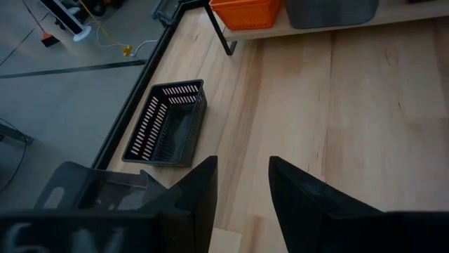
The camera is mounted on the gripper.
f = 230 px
I need the approach-axis distance from the fingertips to the black slatted basket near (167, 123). (Unit: centimeters) 32.6 cm
How far across, left or right, is the black slatted basket from the jaws? (Unit: centimeters) left 12.6 cm
